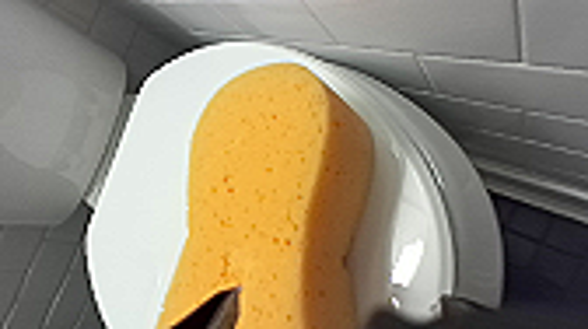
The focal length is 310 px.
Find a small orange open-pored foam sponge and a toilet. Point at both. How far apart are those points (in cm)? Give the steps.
Small orange open-pored foam sponge: at (281, 159), depth ≈ 17.4 cm
Toilet: at (425, 257), depth ≈ 17.7 cm
Offset in the image plane ≈ 10.1 cm
Depth offset = 17.7 - 17.4 = 0.3 cm
Straight-line distance = √(offset in the image plane² + depth offset²) = √(10.1² + 0.3²) = 10.1 cm
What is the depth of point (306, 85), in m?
0.177
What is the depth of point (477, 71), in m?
0.246
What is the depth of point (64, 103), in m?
0.476
